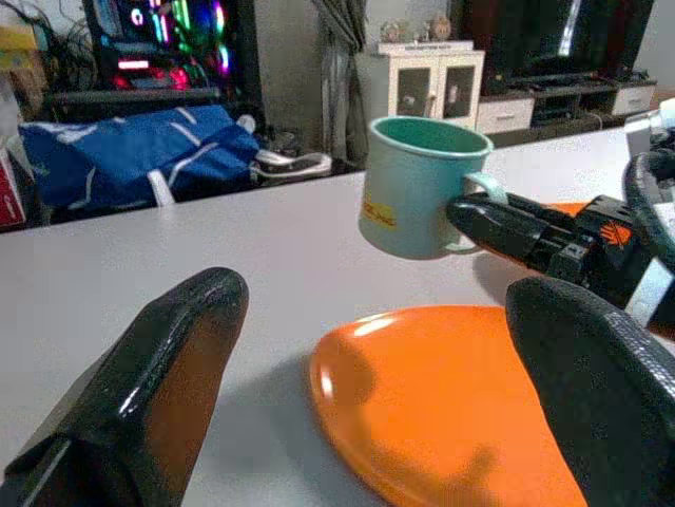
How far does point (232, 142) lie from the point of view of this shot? approximately 78.1cm
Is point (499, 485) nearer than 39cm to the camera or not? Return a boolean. true
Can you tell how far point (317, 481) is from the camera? approximately 25.3cm
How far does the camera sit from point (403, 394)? approximately 30.9cm
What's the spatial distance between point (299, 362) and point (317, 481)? approximately 10.9cm
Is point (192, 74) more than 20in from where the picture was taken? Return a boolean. true
